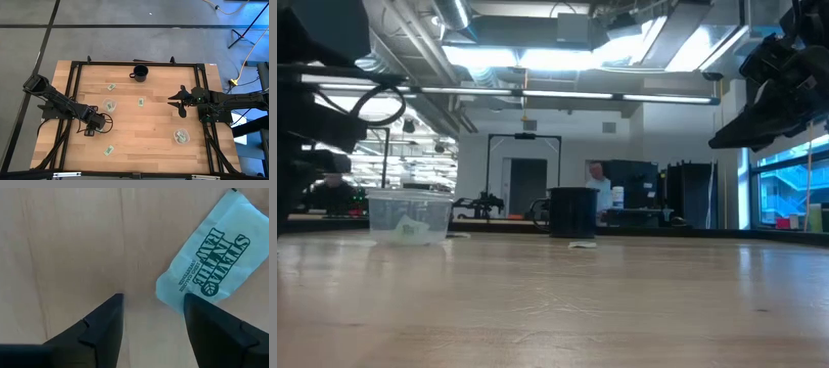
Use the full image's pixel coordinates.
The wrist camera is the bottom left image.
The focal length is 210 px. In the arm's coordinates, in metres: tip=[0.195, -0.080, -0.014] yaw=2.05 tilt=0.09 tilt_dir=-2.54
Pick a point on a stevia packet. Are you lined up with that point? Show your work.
Stevia packet: at (221, 257)
Where the gripper would land: (147, 302)
Offset right in the image ~ 0.033 m
Offset up in the image ~ 0.025 m
Image right, in the arm's axes = (cos(yaw), sin(yaw)) = (cos(2.05), sin(2.05)) = (-0.461, 0.887)
Image up, in the arm's axes = (-sin(yaw), cos(yaw)) = (-0.887, -0.461)
Move = offset right * image right + offset up * image up = 0.033 * (-0.461, 0.887) + 0.025 * (-0.887, -0.461) = (-0.037, 0.018) m
Goal = tip + move = (0.195, -0.080) + (-0.037, 0.018) = (0.158, -0.062) m
Distance to move = sqrt((-0.037)**2 + 0.018**2) = 0.041 m
Lined up (within 0.02 m)? 0.041 >= 0.02, so no
